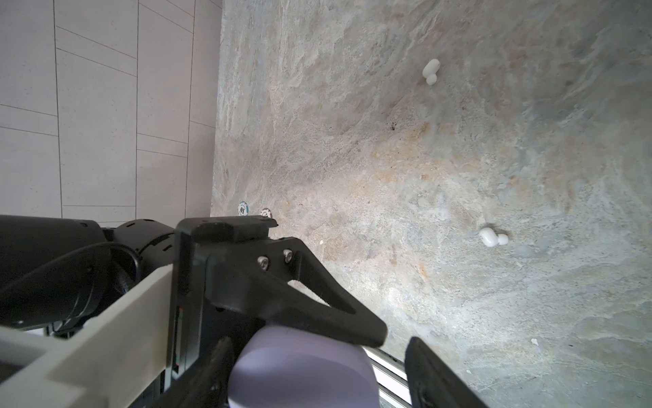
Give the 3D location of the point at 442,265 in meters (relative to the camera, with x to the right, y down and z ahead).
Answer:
(0.174, 0.057, 0.308)

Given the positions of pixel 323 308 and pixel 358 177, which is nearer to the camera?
pixel 323 308

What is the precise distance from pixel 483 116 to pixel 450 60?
3.23 inches

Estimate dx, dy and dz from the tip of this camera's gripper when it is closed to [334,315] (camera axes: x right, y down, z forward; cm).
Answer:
(0.9, -1.3, 0.1)

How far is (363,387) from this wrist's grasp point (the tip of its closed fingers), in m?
0.023

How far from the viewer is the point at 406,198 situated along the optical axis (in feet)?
1.093

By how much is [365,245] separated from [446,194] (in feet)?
0.449

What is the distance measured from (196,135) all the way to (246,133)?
0.723 ft

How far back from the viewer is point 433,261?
1.033 ft

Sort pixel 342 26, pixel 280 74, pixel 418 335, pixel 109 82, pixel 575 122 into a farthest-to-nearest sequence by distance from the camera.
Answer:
pixel 109 82
pixel 280 74
pixel 342 26
pixel 418 335
pixel 575 122

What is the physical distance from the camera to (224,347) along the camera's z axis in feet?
0.287

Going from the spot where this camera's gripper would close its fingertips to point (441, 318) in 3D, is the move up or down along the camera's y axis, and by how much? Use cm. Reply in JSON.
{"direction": "down", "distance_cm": 7.4}

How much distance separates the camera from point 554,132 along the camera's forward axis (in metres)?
0.239

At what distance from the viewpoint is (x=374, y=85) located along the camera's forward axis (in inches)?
14.02

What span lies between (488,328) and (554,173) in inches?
7.05

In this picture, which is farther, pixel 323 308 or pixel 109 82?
pixel 109 82

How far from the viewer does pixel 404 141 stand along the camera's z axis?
332 mm

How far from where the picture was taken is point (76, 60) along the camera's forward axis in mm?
480

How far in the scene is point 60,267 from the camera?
0.440ft

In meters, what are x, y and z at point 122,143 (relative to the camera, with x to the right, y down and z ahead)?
(-0.471, -0.177, 0.560)

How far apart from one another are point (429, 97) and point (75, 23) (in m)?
0.700

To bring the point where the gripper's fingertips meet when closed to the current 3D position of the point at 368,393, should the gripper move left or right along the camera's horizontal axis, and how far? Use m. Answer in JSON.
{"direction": "right", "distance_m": 0.021}

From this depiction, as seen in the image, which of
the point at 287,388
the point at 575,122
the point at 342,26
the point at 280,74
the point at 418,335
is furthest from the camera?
the point at 280,74

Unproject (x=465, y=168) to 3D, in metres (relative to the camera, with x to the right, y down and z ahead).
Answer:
(0.191, -0.062, 0.288)

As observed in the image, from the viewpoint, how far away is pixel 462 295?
0.966ft

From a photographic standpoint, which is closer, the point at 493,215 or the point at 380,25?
the point at 493,215

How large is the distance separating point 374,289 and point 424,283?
7.9 centimetres
